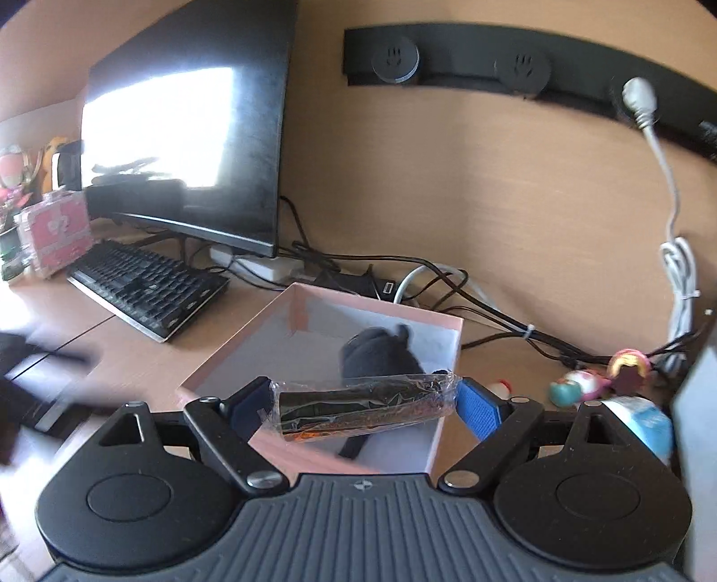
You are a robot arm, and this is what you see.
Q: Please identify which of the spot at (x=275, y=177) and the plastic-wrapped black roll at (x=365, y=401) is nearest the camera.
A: The plastic-wrapped black roll at (x=365, y=401) sits closer.
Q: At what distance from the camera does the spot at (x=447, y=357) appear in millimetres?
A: That's 347 mm.
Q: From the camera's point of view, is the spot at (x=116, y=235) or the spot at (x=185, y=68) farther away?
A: My answer is the spot at (x=116, y=235).
